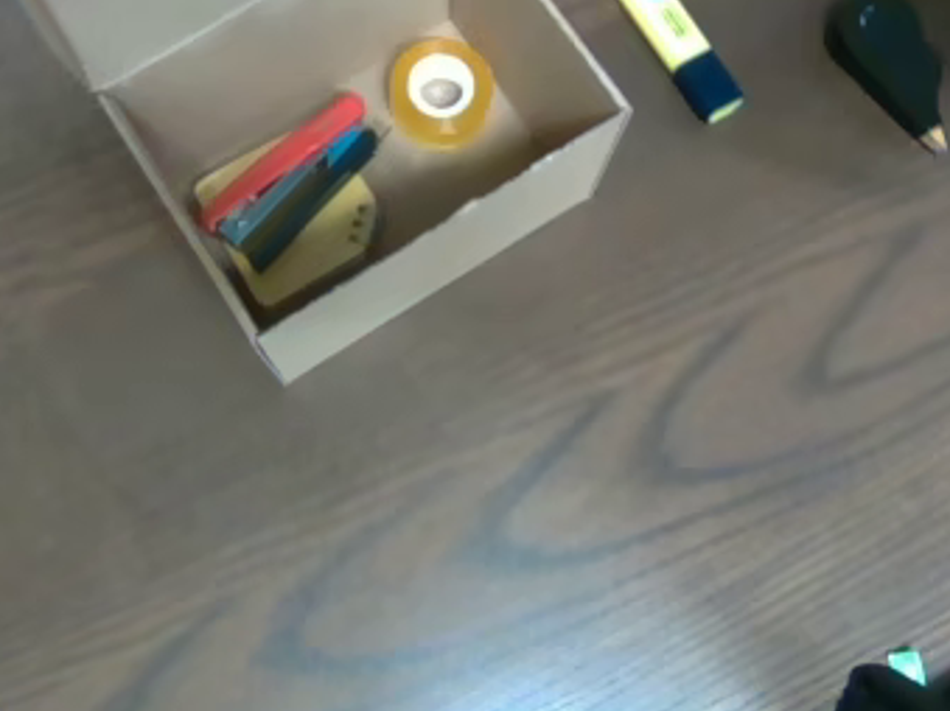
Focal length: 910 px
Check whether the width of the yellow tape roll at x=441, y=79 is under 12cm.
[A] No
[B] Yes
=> B
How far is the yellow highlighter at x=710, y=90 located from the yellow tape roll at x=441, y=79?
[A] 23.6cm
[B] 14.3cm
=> B
